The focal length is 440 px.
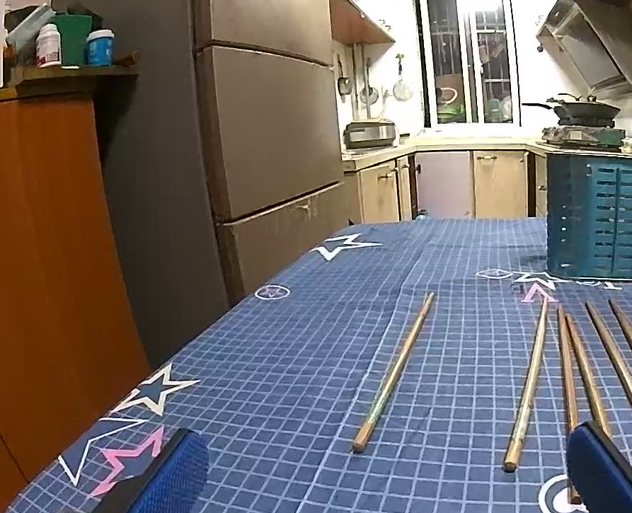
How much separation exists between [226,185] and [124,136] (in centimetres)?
31.3

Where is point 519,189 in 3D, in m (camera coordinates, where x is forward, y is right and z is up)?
(2.730, 1.365, 0.488)

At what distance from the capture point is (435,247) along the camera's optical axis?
0.60 m

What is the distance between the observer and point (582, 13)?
163.9 centimetres

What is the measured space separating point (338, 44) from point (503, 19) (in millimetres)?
1366

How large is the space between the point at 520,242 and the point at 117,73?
32.57 inches

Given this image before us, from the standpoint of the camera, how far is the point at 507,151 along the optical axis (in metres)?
2.71

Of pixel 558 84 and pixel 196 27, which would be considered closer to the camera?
pixel 196 27

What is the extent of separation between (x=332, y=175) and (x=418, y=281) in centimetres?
79.5

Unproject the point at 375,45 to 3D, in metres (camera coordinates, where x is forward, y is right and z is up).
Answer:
(3.239, 0.417, 1.733)

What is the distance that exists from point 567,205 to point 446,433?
0.31m

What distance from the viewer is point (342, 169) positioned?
129.0cm

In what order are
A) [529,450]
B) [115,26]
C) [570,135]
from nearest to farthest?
[529,450]
[115,26]
[570,135]

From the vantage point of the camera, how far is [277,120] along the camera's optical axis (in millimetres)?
944

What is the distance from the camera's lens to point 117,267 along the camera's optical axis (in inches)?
34.07

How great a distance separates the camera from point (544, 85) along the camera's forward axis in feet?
9.45

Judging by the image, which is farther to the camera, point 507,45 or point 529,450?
point 507,45

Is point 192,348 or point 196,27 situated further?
point 196,27

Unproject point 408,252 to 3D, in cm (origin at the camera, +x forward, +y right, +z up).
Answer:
(60.3, 12.9, 0.7)

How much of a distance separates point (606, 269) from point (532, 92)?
126.43 inches

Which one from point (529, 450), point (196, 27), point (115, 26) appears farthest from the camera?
point (115, 26)

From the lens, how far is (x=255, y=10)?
835mm

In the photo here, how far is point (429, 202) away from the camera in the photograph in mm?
3033
